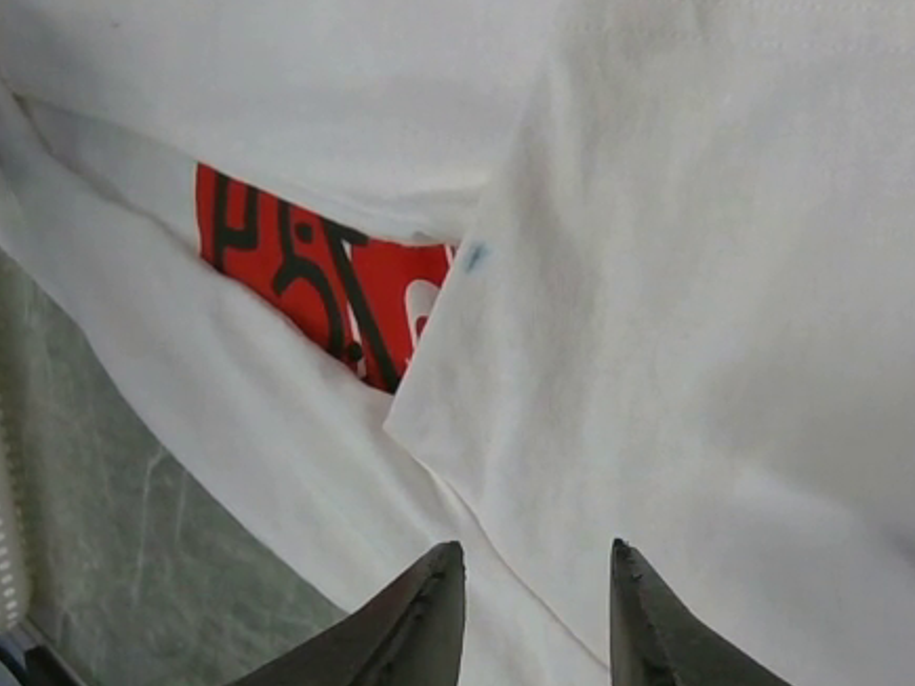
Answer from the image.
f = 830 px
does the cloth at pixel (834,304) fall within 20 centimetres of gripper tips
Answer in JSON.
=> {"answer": true}
